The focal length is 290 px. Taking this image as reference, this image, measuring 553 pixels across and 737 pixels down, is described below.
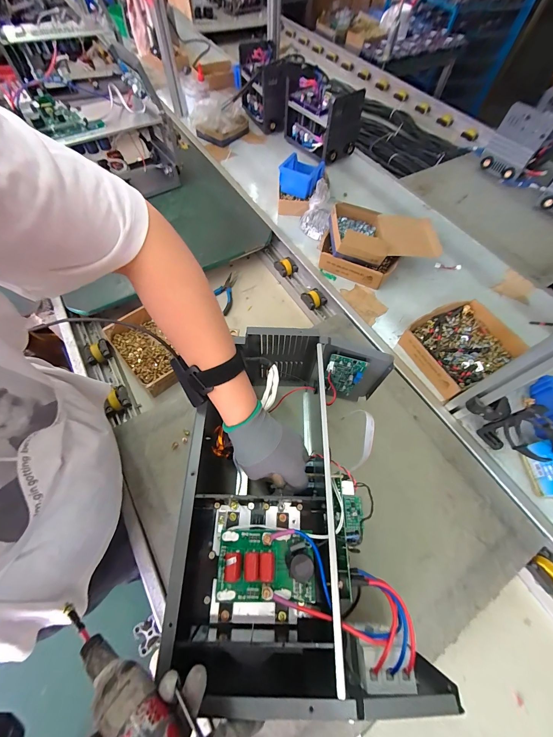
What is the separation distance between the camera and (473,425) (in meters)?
0.609

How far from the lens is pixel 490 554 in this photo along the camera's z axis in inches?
20.00

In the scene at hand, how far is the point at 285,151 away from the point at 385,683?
57.04 inches

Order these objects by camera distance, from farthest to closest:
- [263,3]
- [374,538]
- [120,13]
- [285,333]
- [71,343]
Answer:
[263,3] > [120,13] > [71,343] > [374,538] > [285,333]

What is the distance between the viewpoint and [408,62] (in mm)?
1616

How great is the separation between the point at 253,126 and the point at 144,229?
130.1 centimetres

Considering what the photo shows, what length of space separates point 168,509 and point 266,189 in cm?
109.6

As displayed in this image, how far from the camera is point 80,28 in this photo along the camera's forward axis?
1126mm

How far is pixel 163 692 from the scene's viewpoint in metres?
0.242

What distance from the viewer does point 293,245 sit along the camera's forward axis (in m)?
0.853

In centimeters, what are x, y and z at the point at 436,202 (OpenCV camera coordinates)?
(57.6, -59.7, 102.2)

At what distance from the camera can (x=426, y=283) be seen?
79.8cm

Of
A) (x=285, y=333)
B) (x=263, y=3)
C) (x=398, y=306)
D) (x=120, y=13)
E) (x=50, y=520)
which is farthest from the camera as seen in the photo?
(x=263, y=3)

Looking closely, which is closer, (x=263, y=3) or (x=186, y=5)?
(x=186, y=5)

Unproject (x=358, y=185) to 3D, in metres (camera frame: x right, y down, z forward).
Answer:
(0.295, -0.658, 1.021)

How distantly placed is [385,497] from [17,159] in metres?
0.660

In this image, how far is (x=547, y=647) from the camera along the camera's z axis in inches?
20.16

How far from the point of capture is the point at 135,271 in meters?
0.274

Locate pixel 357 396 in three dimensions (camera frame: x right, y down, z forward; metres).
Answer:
(0.177, 0.061, 0.627)

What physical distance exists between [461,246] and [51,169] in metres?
0.997

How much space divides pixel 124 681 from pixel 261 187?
1277 millimetres

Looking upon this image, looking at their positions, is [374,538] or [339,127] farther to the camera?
[339,127]

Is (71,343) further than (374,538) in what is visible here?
Yes
